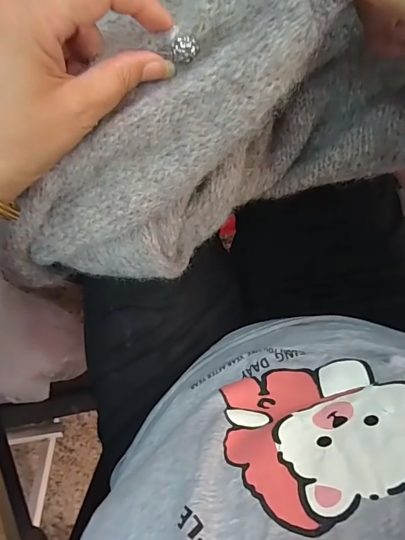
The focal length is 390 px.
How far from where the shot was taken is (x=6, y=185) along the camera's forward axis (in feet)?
0.581

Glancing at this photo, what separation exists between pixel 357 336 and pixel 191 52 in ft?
0.779

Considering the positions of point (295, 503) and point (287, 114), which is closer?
point (295, 503)

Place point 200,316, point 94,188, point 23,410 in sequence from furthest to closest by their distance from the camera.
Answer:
point 23,410
point 200,316
point 94,188

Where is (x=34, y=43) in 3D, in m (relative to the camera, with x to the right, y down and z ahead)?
(-0.067, -0.090, 0.156)

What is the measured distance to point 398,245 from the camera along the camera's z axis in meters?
0.348

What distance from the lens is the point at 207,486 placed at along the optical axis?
0.191 m

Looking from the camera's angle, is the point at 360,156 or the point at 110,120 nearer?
the point at 110,120

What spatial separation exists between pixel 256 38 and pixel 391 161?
135 mm

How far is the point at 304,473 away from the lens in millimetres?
191

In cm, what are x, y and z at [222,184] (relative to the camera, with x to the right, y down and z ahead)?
(1.3, -5.6, 25.7)

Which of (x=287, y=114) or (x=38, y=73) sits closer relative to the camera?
(x=38, y=73)

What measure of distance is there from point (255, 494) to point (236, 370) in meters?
0.115

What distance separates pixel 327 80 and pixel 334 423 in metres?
0.222

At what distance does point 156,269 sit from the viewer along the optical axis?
273mm

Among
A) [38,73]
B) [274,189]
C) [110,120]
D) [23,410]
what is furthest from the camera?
[23,410]

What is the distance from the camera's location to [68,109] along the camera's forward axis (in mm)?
176

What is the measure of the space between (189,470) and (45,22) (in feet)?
0.697

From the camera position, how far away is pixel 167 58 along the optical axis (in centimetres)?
20.7

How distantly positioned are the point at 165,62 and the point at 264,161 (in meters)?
0.108

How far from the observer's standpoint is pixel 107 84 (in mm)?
188

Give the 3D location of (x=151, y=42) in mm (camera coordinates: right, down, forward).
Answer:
(-27, -119, 204)

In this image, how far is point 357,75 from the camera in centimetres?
27.5
